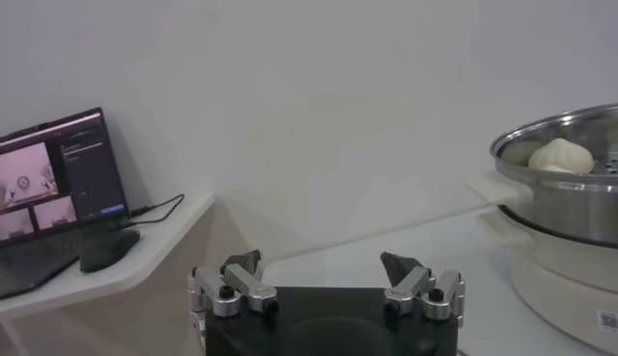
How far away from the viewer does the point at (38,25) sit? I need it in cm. Relative to the camera, the point at (38,25) sits at a depth of 64.8 centimeters.
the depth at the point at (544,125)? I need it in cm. The point at (544,125) appears at a camera distance of 47.8 centimeters.
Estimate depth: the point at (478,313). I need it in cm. Measured from the camera, the point at (478,313) is 45.4 centimeters away.
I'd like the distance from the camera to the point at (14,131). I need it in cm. The z-distance from the camera to the point at (14,131) is 71.2 centimeters.
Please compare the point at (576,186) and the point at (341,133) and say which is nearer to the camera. Comparing the point at (576,186) and the point at (341,133), the smaller distance from the camera belongs to the point at (576,186).
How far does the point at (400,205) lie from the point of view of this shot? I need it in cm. The depth of the point at (400,205) is 73.0 centimeters.
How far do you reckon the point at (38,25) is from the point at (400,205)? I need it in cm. The segment joining the point at (38,25) and the point at (400,205) has a length of 85.7 centimeters.
